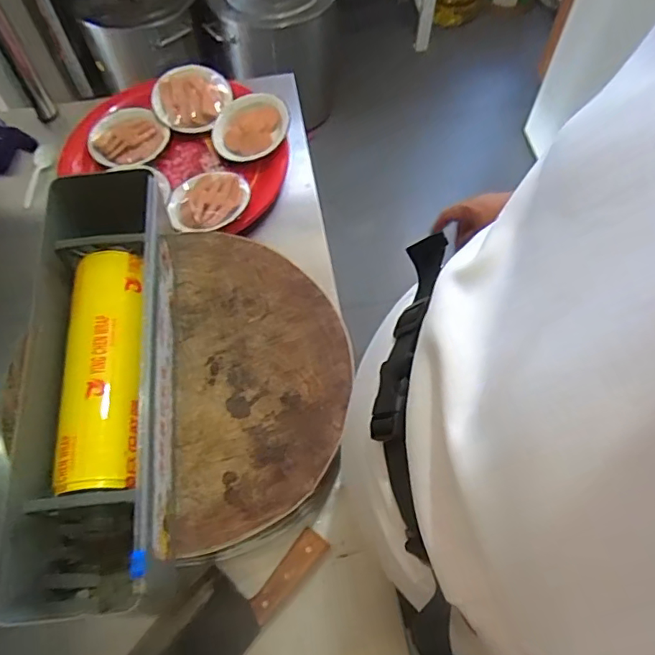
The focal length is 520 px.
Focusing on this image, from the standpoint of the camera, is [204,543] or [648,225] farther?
[204,543]

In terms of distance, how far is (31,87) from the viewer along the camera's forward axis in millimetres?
895

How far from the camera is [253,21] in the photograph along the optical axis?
176.9cm

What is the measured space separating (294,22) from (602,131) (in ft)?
6.101

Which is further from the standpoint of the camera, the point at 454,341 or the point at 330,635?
the point at 330,635

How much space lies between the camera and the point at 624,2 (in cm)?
160.3

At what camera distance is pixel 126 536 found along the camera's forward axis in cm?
53.4

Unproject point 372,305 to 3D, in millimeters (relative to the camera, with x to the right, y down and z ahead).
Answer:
(144, -61, 1728)

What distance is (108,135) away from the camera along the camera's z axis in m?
0.896

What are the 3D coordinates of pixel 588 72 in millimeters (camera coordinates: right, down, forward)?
(805, -776, 1719)

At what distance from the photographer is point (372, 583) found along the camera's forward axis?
0.598m

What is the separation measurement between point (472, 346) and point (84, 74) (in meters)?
2.113

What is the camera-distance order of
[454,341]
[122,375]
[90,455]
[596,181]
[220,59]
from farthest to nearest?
[220,59] → [122,375] → [90,455] → [454,341] → [596,181]

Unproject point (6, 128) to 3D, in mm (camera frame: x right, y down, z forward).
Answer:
(-556, -338, 912)

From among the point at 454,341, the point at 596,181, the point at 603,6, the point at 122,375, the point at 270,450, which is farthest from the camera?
the point at 603,6

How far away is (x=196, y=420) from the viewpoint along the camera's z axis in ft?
1.936

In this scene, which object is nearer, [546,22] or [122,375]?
[122,375]

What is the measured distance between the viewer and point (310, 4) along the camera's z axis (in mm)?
1862

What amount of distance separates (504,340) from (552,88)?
6.274ft

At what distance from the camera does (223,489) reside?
0.555m

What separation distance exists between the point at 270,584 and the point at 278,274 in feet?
1.273

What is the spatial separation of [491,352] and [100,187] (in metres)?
0.539

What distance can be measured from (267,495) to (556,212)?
0.414 m
